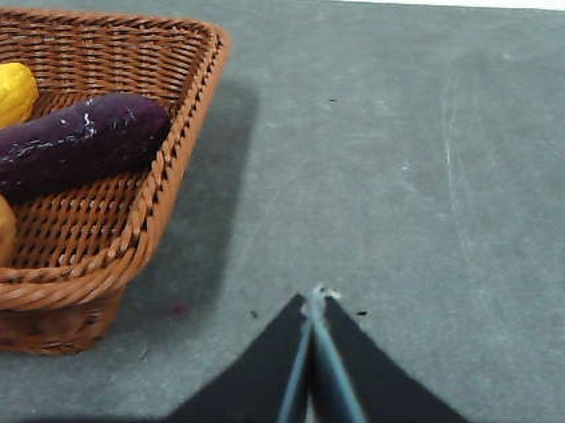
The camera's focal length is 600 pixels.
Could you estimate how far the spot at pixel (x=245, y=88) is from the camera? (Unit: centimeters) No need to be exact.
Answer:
The spot at pixel (x=245, y=88) sits about 50 cm away.
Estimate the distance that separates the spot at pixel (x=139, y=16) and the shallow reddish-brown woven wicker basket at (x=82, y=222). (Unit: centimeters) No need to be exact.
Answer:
I get 18 cm.
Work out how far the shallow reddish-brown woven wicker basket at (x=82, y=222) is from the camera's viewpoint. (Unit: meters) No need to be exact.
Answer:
The camera is 0.33 m from the shallow reddish-brown woven wicker basket at (x=82, y=222).
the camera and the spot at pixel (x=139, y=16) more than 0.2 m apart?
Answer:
Yes.
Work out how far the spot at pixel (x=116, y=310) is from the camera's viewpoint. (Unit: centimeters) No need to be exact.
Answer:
Approximately 29 cm.
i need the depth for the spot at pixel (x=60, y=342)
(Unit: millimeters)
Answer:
260 mm, roughly.
